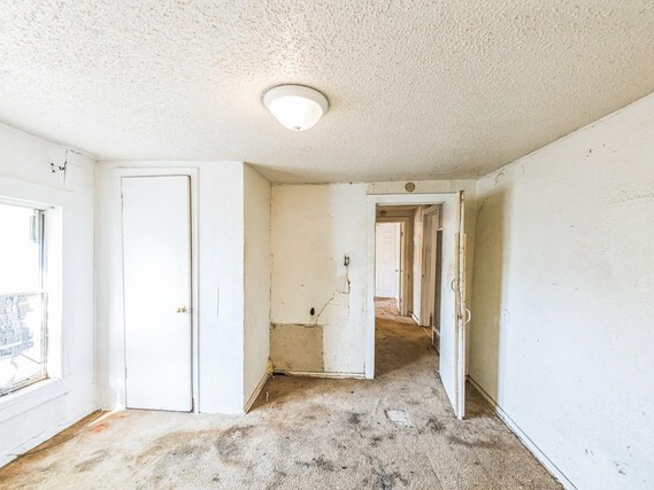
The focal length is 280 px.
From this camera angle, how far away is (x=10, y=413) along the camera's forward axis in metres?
1.75

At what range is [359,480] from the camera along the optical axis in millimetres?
1713

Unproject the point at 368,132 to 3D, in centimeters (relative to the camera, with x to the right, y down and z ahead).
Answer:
(25, -69, 175)

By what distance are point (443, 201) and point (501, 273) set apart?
35.8 inches

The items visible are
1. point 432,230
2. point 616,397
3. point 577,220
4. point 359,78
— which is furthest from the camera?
point 432,230

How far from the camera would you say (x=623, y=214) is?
141 centimetres

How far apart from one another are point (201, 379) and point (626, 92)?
3.21 metres

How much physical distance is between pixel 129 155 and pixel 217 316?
1472 mm

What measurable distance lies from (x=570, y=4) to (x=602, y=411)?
6.06 feet

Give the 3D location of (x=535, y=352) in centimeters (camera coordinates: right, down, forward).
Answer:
(147, 77, 203)

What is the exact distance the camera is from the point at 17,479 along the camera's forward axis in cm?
165

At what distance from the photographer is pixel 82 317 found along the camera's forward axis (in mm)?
2239

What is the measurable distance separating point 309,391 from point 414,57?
2.80 meters

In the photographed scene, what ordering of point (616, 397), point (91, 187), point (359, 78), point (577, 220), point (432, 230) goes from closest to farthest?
1. point (359, 78)
2. point (616, 397)
3. point (577, 220)
4. point (91, 187)
5. point (432, 230)

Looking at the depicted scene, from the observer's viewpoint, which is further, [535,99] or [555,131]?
[555,131]

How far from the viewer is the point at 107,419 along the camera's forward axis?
2251 mm

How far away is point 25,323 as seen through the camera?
197cm

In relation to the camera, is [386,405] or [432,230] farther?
[432,230]

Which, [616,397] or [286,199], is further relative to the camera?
[286,199]

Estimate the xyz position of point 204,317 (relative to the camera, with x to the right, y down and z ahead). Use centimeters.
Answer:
(-104, 61, 238)

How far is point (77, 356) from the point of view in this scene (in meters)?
2.20

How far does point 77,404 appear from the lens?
2.20 meters

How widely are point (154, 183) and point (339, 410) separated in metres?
2.50
